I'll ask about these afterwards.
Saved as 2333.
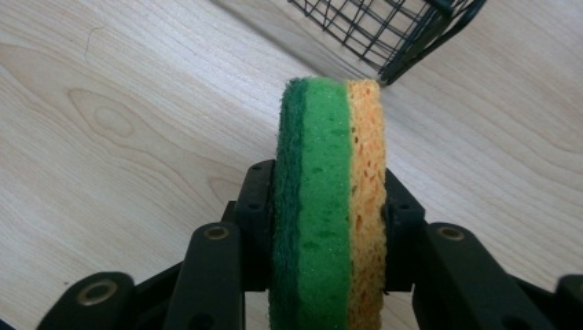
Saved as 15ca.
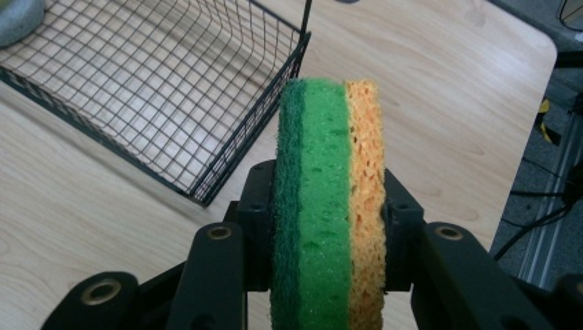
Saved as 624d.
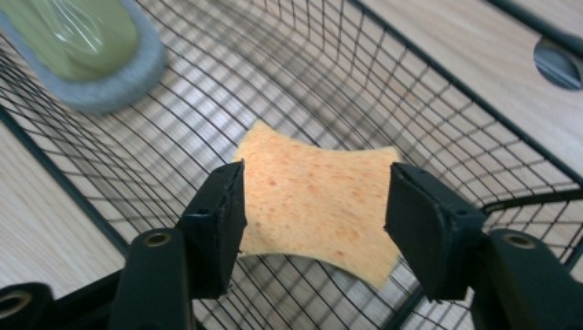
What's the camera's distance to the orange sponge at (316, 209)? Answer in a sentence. It's 16.4cm away.
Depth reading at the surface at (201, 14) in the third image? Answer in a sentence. The surface at (201, 14) in the third image sits about 22.5cm away.
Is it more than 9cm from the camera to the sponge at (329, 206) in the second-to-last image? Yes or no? No.
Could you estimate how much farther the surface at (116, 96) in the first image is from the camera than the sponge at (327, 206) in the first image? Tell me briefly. 10.7cm behind.
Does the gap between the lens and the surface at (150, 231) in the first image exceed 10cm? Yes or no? Yes.
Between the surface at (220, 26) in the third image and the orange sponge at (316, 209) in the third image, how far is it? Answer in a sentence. I'd say 15.5cm.
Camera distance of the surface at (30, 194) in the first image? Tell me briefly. Looks like 17.7cm.
